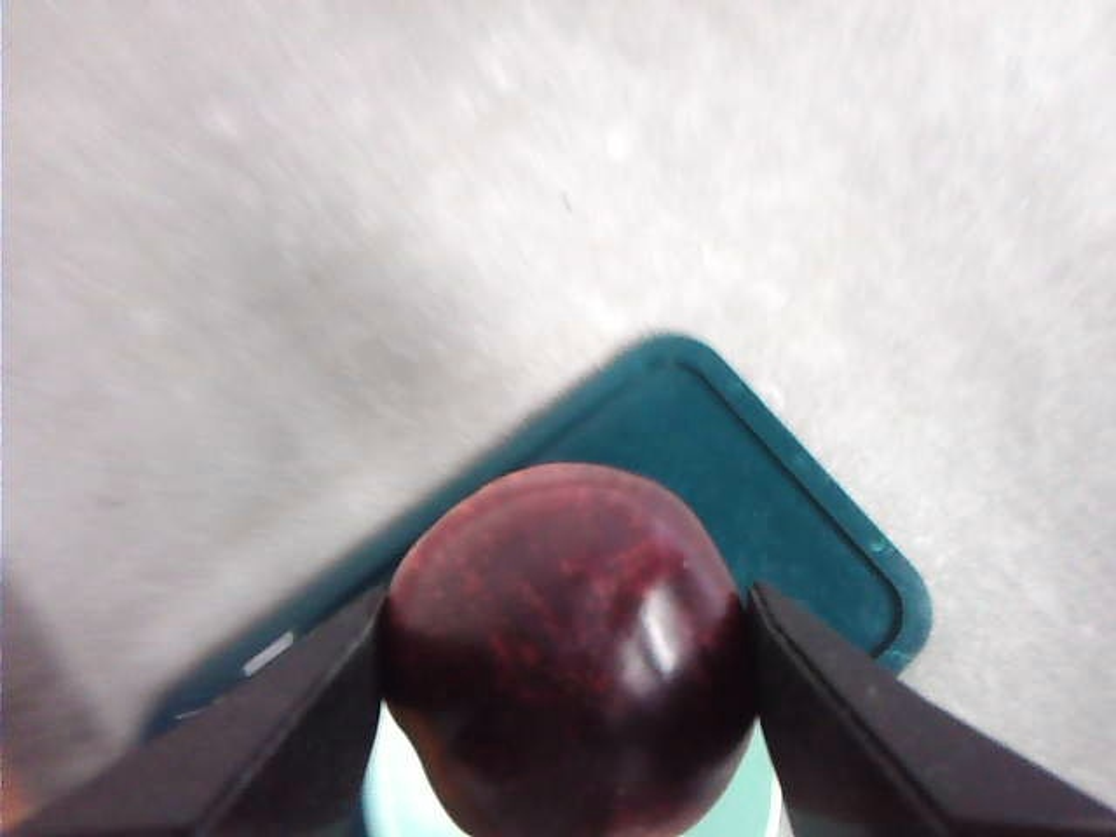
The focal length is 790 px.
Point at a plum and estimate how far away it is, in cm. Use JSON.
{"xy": [567, 672], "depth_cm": 10.2}
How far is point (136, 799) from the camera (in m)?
0.072
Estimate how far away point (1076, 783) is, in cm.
30.0
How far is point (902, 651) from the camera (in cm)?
30.4
